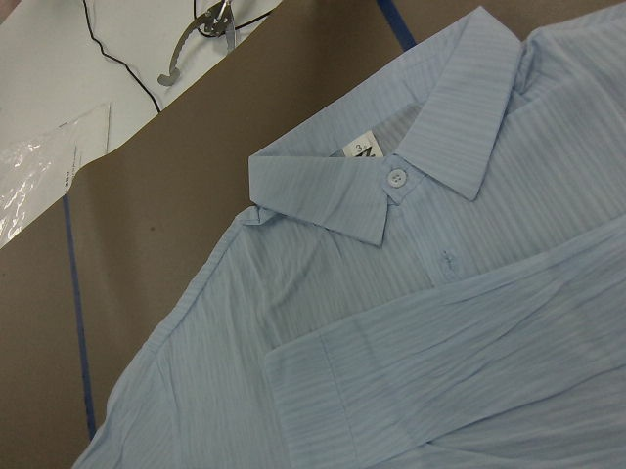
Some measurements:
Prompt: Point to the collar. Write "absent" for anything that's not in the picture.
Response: (392,185)

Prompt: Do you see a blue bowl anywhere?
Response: no

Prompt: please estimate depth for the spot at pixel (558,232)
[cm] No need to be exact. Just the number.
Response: 25

